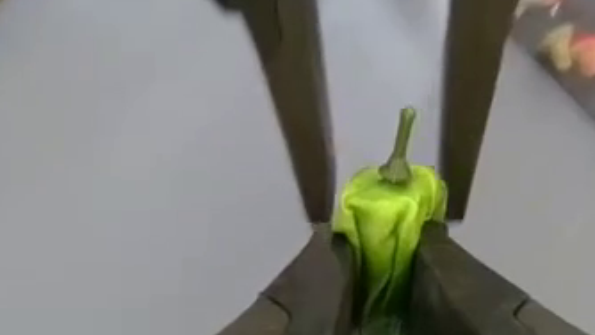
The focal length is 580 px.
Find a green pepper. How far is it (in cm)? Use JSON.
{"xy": [387, 220], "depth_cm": 9.8}
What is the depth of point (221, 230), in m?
0.296
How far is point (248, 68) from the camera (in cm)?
38.9
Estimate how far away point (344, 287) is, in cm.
8.0
